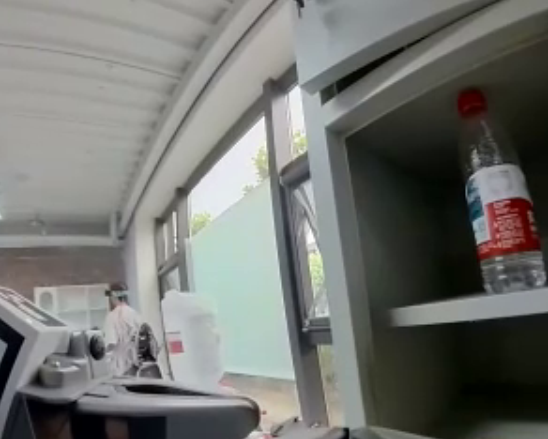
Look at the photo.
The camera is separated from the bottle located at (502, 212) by 21.1 centimeters.
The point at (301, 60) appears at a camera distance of 31.6 centimeters.
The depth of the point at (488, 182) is 22.4 centimeters.
